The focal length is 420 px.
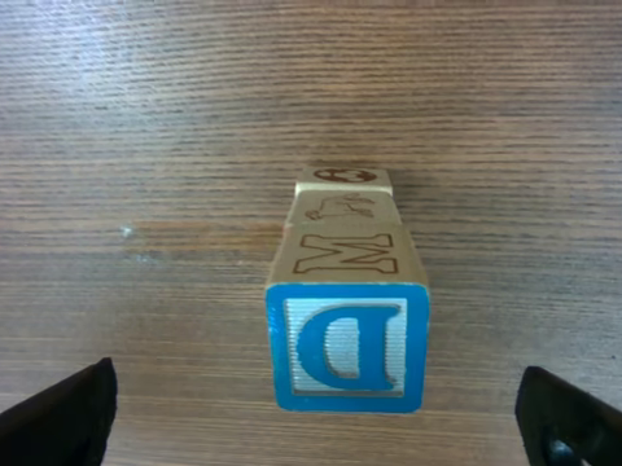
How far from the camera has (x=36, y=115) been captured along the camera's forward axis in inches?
6.47

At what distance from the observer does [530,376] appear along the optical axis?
0.293 feet

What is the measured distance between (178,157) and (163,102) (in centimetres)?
2.1

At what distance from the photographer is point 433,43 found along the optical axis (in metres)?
0.142

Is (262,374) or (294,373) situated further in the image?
(262,374)

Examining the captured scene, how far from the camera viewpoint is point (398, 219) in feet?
0.357

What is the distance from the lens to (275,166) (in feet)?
0.533

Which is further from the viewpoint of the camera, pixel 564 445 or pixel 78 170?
pixel 78 170

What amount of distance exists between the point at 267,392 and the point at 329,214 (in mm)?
125

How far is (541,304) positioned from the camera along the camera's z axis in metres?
0.172

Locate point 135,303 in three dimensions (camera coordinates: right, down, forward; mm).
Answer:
(-80, 32, 192)

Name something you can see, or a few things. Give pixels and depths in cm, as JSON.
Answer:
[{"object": "tower", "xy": [346, 339], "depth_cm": 8.0}]

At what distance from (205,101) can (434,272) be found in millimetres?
112

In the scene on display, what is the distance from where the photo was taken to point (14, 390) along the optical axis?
219 mm

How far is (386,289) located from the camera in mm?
77

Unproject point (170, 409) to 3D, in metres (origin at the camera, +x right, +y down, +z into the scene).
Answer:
(-0.071, 0.090, 0.213)

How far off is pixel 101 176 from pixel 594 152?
0.188 meters

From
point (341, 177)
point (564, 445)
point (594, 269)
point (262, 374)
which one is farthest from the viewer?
point (262, 374)
